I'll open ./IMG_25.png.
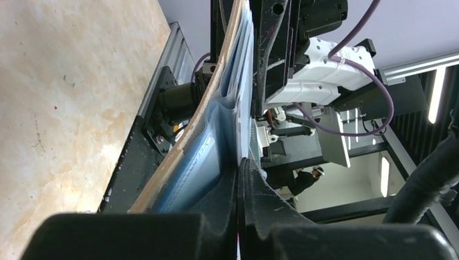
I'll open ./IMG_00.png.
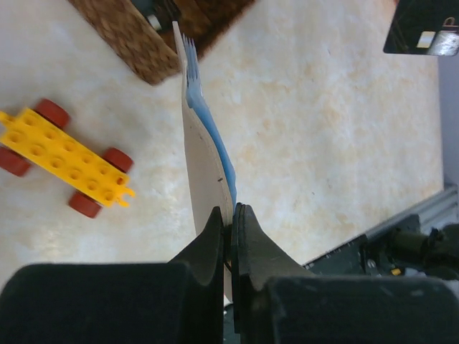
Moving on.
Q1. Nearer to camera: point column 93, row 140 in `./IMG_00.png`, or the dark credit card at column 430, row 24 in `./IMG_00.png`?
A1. the dark credit card at column 430, row 24 in `./IMG_00.png`

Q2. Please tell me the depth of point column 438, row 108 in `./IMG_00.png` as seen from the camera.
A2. 67.7cm

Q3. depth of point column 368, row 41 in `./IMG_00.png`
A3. 51.9cm

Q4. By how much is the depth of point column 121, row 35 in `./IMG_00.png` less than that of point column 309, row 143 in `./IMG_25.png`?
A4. 478.0cm

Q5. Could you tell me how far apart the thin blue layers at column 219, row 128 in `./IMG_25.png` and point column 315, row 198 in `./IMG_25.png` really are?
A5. 473.7cm

